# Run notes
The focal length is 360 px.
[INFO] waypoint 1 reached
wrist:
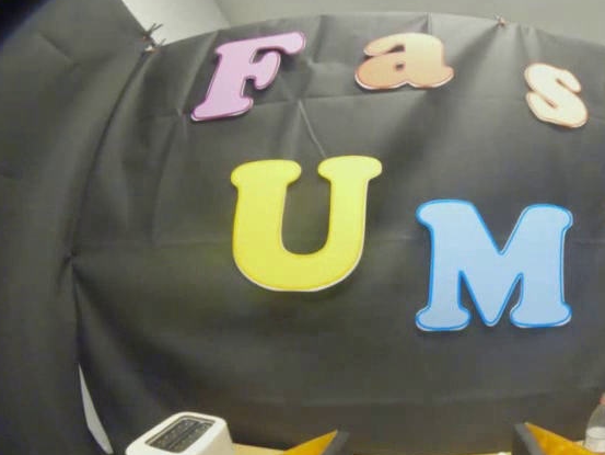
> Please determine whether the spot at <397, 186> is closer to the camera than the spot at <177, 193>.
Yes
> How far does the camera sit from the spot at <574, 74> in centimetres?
68.0 cm
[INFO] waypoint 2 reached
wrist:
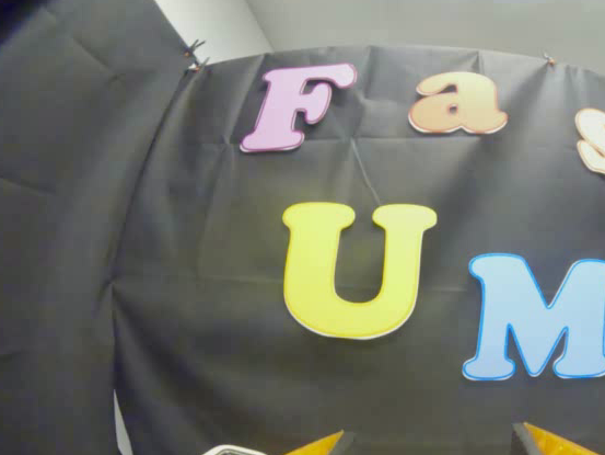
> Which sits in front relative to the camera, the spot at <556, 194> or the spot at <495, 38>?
The spot at <556, 194>
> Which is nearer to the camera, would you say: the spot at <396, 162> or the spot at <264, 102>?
The spot at <396, 162>
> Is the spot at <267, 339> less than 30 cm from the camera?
No
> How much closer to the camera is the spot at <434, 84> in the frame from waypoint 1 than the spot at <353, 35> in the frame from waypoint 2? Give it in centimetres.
159.9 cm
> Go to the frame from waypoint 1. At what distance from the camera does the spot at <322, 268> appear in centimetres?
74.9 cm
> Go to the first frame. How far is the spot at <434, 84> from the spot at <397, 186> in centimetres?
34.4 cm
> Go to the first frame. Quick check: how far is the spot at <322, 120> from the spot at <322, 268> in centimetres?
39.8 cm
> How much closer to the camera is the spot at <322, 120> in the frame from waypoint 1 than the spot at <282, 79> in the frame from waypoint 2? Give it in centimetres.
19.5 cm
